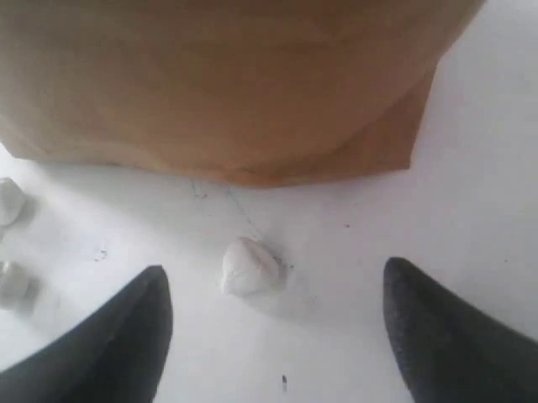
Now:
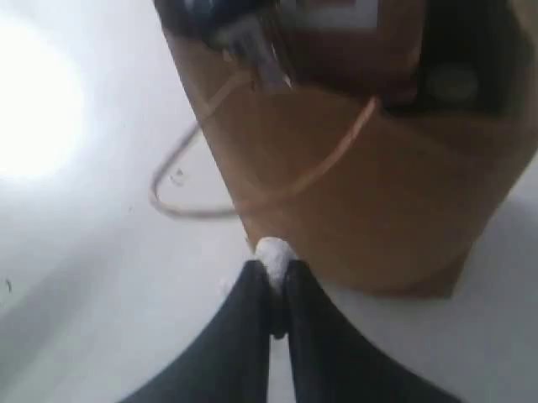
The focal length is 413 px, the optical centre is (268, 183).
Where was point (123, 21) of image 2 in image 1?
out of view
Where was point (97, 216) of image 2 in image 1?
out of view
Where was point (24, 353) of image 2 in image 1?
out of view
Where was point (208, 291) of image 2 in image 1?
out of view
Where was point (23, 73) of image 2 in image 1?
out of view
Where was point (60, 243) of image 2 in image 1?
out of view
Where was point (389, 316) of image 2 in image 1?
[308, 206]
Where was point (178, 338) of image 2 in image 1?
out of view
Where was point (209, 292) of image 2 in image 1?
out of view
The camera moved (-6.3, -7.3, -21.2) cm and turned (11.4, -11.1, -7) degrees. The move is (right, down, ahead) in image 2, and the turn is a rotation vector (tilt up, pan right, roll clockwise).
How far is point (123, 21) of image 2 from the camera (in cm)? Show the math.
In image 1: out of view, so can't triangulate
Depth ≈ 82.8 cm
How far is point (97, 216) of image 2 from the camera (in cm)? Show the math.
In image 1: out of view, so can't triangulate
Depth ≈ 52.3 cm
